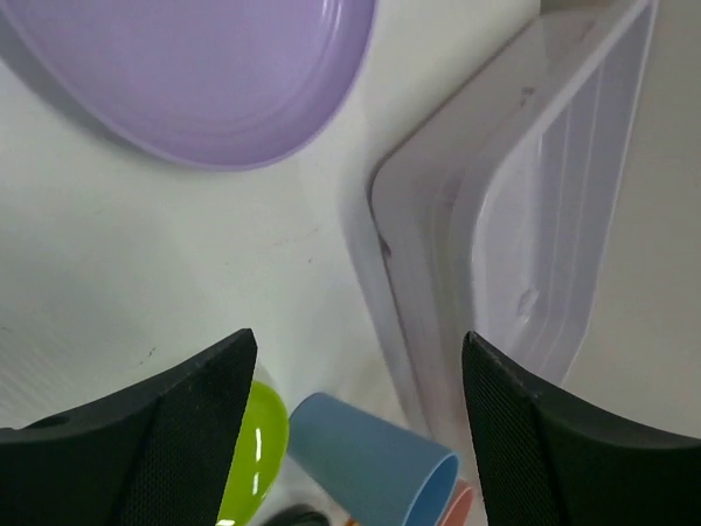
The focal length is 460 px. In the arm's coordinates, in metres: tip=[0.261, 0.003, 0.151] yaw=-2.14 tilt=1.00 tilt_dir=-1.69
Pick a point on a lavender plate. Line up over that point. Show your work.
Lavender plate: pixel (214, 84)
Where the gripper would land: (127, 235)
Error right in the image ~ 0.060 m
Error up in the image ~ 0.064 m
Image right, in the arm's axes = (cos(yaw), sin(yaw)) = (cos(-2.14), sin(-2.14)) = (-0.539, -0.842)
Image up, in the arm's axes = (-sin(yaw), cos(yaw)) = (0.842, -0.539)
Move = error right * image right + error up * image up = 0.060 * (-0.539, -0.842) + 0.064 * (0.842, -0.539) = (0.022, -0.085) m
New position = tip + move = (0.261, 0.003) + (0.022, -0.085) = (0.283, -0.082) m
Distance to move = sqrt(0.022**2 + (-0.085)**2) = 0.088 m
Already lined up (within 0.02 m)? 0.088 >= 0.02, so no
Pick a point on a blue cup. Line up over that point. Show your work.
Blue cup: pixel (393, 478)
Where the gripper would land: (127, 235)
Error right in the image ~ 0.081 m
Error up in the image ~ -0.181 m
Image right, in the arm's axes = (cos(yaw), sin(yaw)) = (cos(-2.14), sin(-2.14)) = (-0.539, -0.842)
Image up, in the arm's axes = (-sin(yaw), cos(yaw)) = (0.842, -0.539)
Move = error right * image right + error up * image up = 0.081 * (-0.539, -0.842) + (-0.181) * (0.842, -0.539) = (-0.196, 0.029) m
New position = tip + move = (0.261, 0.003) + (-0.196, 0.029) = (0.065, 0.032) m
Distance to move = sqrt((-0.196)**2 + 0.029**2) = 0.198 m
Already lined up (within 0.02 m)? 0.198 >= 0.02, so no
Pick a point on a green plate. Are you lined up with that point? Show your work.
Green plate: pixel (263, 435)
Where the gripper would land: (127, 235)
Error right in the image ~ 0.054 m
Error up in the image ~ -0.178 m
Image right, in the arm's axes = (cos(yaw), sin(yaw)) = (cos(-2.14), sin(-2.14)) = (-0.539, -0.842)
Image up, in the arm's axes = (-sin(yaw), cos(yaw)) = (0.842, -0.539)
Move = error right * image right + error up * image up = 0.054 * (-0.539, -0.842) + (-0.178) * (0.842, -0.539) = (-0.179, 0.050) m
New position = tip + move = (0.261, 0.003) + (-0.179, 0.050) = (0.082, 0.053) m
Distance to move = sqrt((-0.179)**2 + 0.050**2) = 0.186 m
Lined up (within 0.02 m)? 0.186 >= 0.02, so no
